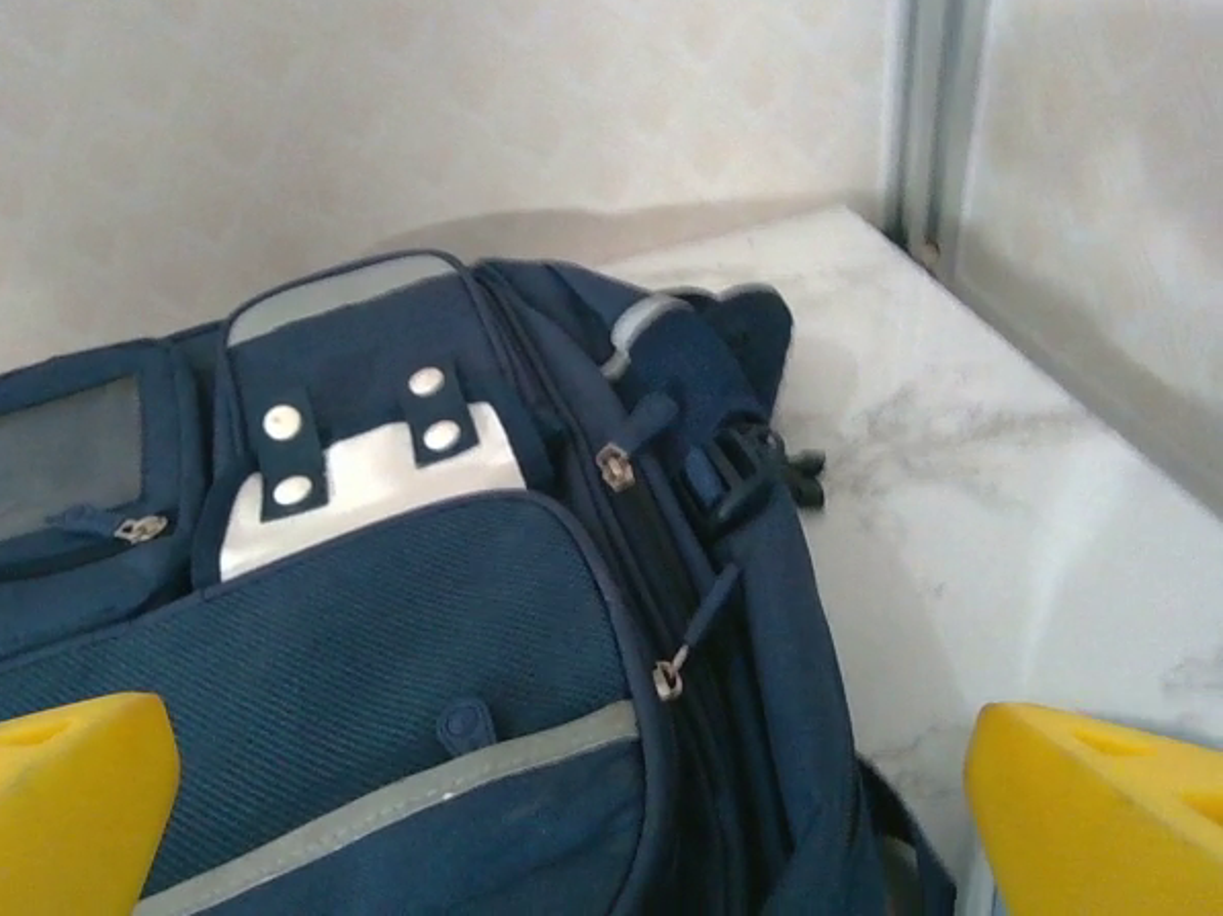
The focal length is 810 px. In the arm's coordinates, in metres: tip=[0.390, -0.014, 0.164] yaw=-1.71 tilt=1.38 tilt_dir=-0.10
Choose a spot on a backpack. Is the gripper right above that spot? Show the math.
Backpack: at (427, 632)
Spot straight below the gripper: below the image
Offset right in the image ≈ -0.058 m
Offset up in the image ≈ 0.098 m
Image right, in the arm's axes = (cos(yaw), sin(yaw)) = (cos(-1.71), sin(-1.71)) = (-0.139, -0.990)
Image up, in the arm's axes = (-sin(yaw), cos(yaw)) = (0.990, -0.139)
Move = offset right · image right + offset up · image up = -0.058 · (-0.139, -0.990) + 0.098 · (0.990, -0.139) = (0.105, 0.044) m
Goal = tip + move = (0.390, -0.014) + (0.105, 0.044) = (0.495, 0.030) m
Distance to move = √(0.105² + 0.044²) = 0.114 m
Lined up (within 0.02 m)? 0.114 ≥ 0.02, so no
